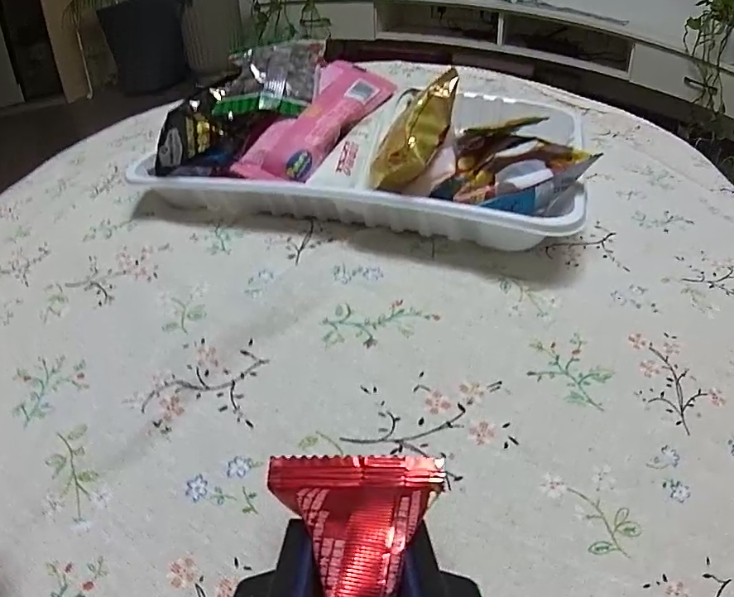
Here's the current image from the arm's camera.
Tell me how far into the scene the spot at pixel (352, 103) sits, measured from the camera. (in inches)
approximately 11.9 inches
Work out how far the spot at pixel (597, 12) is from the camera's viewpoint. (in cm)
approximately 167.9 centimetres
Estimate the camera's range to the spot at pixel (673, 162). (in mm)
approximately 356 millimetres
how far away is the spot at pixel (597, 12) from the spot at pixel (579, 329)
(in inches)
approximately 81.7 inches
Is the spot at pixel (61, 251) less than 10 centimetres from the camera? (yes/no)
no
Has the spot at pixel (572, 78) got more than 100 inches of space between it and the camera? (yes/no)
no
